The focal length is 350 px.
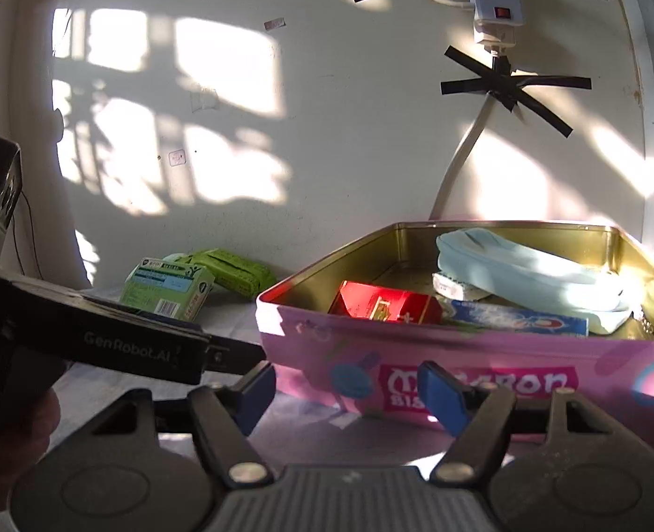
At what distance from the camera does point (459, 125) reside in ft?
1.361

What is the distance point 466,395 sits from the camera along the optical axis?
0.092 meters

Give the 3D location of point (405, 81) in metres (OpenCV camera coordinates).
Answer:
(0.100, -0.246, 0.411)

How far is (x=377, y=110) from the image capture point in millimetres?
432

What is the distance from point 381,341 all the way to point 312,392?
7.2cm

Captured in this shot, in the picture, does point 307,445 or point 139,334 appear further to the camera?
point 307,445

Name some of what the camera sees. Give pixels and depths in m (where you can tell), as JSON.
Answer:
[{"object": "power strip", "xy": [494, 7], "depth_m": 0.297}, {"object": "green packet", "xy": [230, 270], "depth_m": 0.443}, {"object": "toothpaste box", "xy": [521, 318], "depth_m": 0.225}, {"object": "green box", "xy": [169, 288], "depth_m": 0.390}, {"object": "white cable", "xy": [460, 162]}, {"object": "red box", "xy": [384, 307], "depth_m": 0.256}]

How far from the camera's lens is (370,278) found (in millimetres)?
409

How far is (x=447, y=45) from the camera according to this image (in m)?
0.380

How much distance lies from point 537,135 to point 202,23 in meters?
0.521

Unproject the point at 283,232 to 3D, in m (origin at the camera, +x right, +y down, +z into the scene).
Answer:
(-0.065, -0.050, 0.516)

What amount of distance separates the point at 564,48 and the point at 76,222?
91.9 cm

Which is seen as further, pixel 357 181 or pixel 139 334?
pixel 357 181

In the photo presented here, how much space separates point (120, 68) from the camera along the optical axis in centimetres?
46.9

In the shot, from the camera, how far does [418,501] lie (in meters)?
0.046

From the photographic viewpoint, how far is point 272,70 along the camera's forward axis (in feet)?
1.437

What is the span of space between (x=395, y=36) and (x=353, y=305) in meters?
0.367

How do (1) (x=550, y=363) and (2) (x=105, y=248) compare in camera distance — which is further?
(2) (x=105, y=248)
